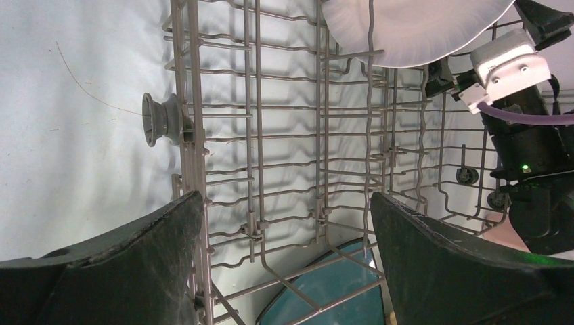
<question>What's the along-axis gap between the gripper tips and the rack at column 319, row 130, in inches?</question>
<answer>5.9</answer>
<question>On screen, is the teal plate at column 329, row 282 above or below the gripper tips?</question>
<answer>below</answer>
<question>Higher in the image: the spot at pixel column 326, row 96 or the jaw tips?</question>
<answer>the spot at pixel column 326, row 96</answer>
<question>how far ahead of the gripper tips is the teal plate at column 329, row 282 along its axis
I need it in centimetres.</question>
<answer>2.9</answer>
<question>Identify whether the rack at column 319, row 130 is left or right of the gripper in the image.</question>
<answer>right</answer>
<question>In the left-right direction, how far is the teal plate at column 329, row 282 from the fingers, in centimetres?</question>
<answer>5.2 to the right</answer>
